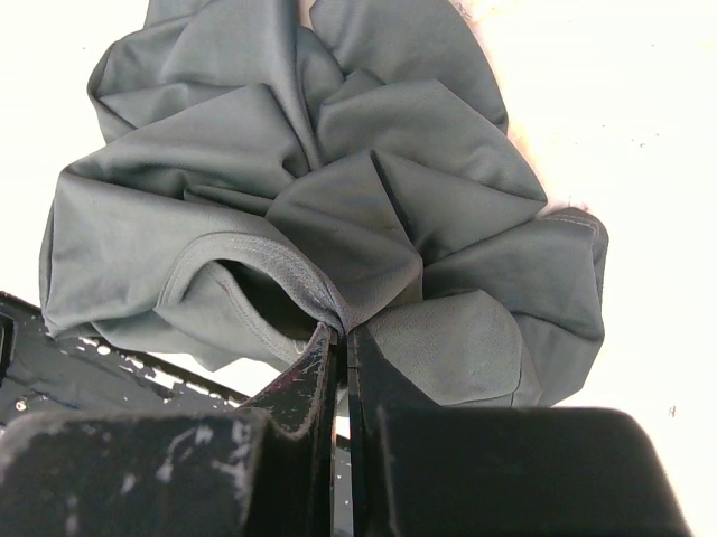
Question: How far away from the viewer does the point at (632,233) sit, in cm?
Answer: Approximately 22.9 cm.

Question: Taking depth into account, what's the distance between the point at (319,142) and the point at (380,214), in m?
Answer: Approximately 0.056 m.

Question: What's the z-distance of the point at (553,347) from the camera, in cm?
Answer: Approximately 22.2 cm.

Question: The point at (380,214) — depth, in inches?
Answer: Approximately 8.2 in.

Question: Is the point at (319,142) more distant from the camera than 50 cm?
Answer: Nope.

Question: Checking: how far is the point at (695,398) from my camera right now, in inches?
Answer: Approximately 8.9 in.

